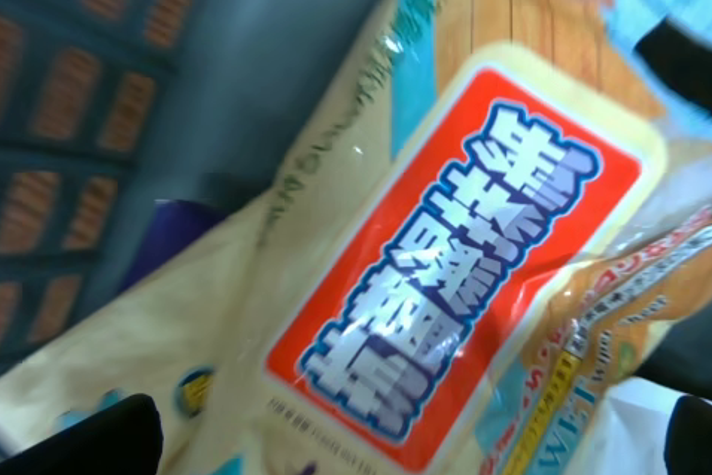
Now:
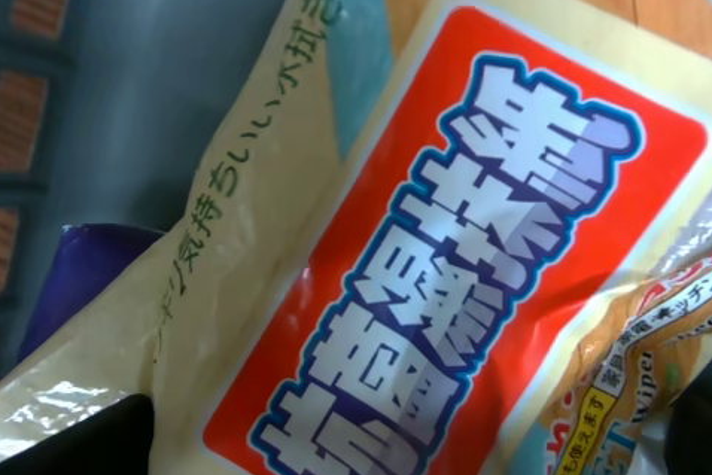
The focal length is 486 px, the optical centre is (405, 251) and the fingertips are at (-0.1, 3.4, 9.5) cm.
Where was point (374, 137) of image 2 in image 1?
[416, 148]
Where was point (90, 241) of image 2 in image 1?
[182, 212]
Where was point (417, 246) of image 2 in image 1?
[439, 229]
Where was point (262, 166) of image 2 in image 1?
[338, 156]
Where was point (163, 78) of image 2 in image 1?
[239, 88]
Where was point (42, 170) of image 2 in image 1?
[138, 152]
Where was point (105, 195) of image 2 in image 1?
[184, 179]
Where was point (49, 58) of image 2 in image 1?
[159, 64]
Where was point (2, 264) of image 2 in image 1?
[93, 224]
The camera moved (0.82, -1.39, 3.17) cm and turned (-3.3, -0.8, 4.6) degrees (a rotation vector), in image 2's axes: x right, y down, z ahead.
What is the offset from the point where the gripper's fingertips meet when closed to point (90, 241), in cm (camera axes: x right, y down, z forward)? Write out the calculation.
Match in image 1: (182, 212)
Lens distortion: small
With the camera's turn undone = (182, 212) rotated by (3.3, 0.8, -4.6) degrees = (185, 202)
Parallax in x = 185 − 90 = 95 px
Pixels from centre = 185 − 405 = -220 px
Depth = (focal length × move right − pixels from centre × move ahead) ÷ parallax = (486 × 0.82 − (-220) × 3.17) ÷ 95 = (398.52 − (-697.4)) ÷ 95 = 1095.92 ÷ 95 = 11.5 cm
Right of the camera = (x − centre x) × depth ÷ focal length = (90 − 405) × 11.5 ÷ 486 = -7.5 cm
Down from the camera = (y − centre y) × depth ÷ focal length = (241 − 251) × 11.5 ÷ 486 = -0.2 cm
From the fingertips = (right, down, depth) − fingertips = (-7.5, -0.2, 11.5) − (-0.1, 3.4, 9.5) = (-7.4, -3.6, 2.0) cm
Between the fingers? no
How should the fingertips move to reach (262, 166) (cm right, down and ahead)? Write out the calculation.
Match in image 1: (338, 156)
Lens distortion: small
With the camera's turn undone = (338, 156) rotated by (3.3, 0.8, -4.6) degrees = (335, 132)
Parallax in x = 335 − 262 = 73 px
Pixels from centre = 335 − 405 = -70 px
Depth = (focal length × move right − pixels from centre × move ahead) ÷ parallax = (486 × 0.82 − (-70) × 3.17) ÷ 73 = (398.52 − (-221.9)) ÷ 73 = 620.42 ÷ 73 = 8.5 cm
Right of the camera = (x − centre x) × depth ÷ focal length = (262 − 405) × 8.5 ÷ 486 = -2.5 cm
Down from the camera = (y − centre y) × depth ÷ focal length = (166 − 251) × 8.5 ÷ 486 = -1.5 cm
From the fingertips = (right, down, depth) − fingertips = (-2.5, -1.5, 8.5) − (-0.1, 3.4, 9.5) = (-2.4, -4.9, -1.0) cm
Between the fingers? no
